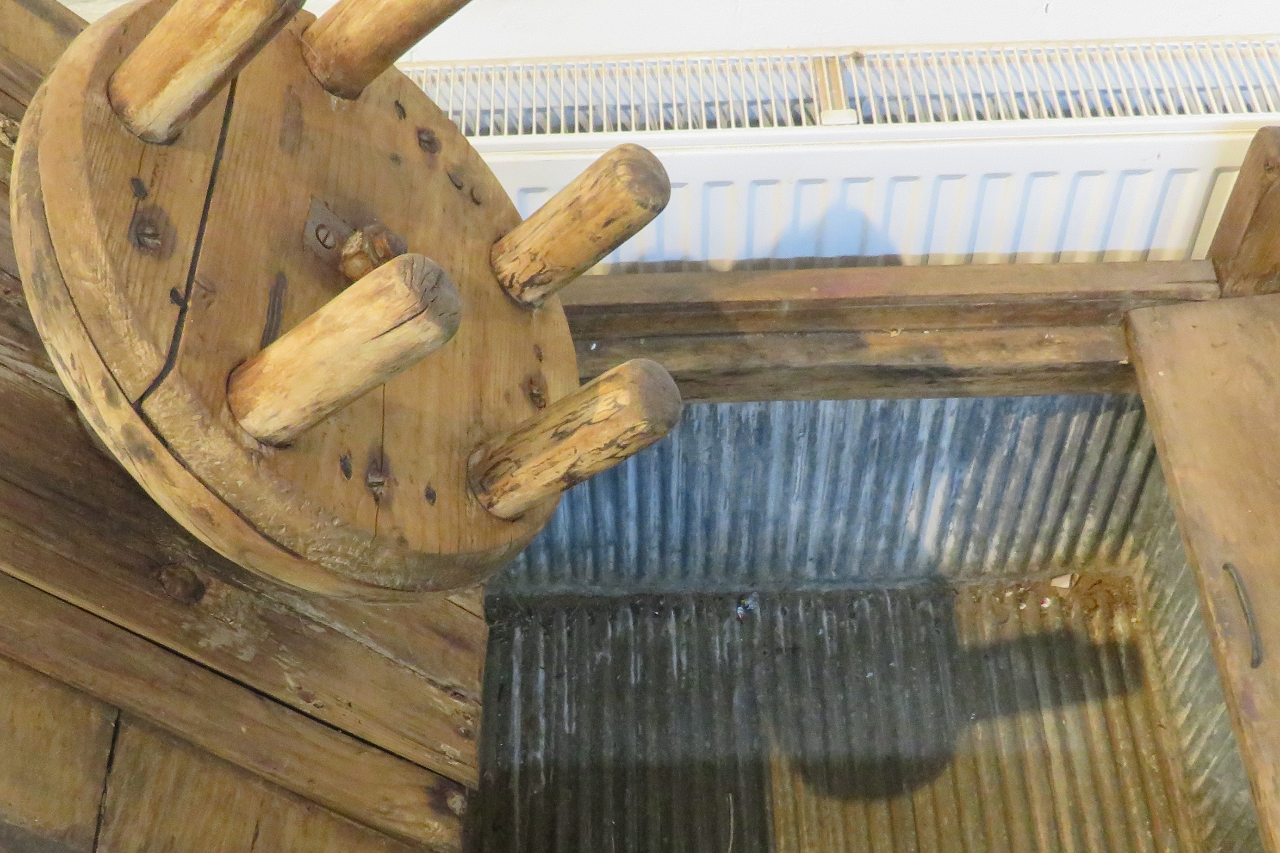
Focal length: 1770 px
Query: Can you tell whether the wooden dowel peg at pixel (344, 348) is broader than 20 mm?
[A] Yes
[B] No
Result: A
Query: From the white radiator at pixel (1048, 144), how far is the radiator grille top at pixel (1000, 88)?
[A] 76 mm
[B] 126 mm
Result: A
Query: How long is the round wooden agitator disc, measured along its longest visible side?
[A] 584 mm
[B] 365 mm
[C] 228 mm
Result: B
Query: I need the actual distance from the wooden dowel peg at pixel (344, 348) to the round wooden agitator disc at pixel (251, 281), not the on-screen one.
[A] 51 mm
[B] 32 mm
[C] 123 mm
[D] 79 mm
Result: C
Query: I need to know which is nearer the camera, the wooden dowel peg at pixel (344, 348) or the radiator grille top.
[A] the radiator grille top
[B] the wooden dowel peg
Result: B
